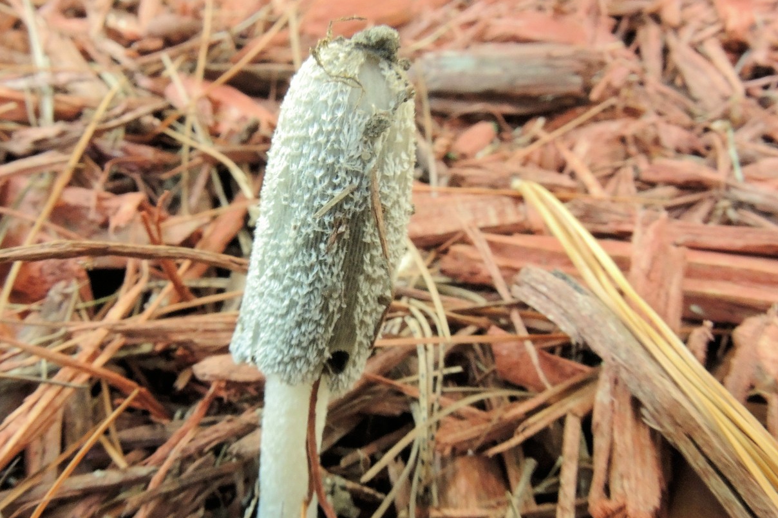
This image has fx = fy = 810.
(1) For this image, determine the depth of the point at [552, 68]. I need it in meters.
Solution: 0.214m.
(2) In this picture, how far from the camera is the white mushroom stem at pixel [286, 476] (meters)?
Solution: 0.133m.
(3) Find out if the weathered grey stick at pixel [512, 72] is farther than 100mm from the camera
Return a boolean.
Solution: True
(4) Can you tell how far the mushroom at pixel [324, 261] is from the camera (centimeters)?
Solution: 10.7cm.
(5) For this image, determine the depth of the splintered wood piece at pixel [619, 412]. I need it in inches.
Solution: 5.2in.
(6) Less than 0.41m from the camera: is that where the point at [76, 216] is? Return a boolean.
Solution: True
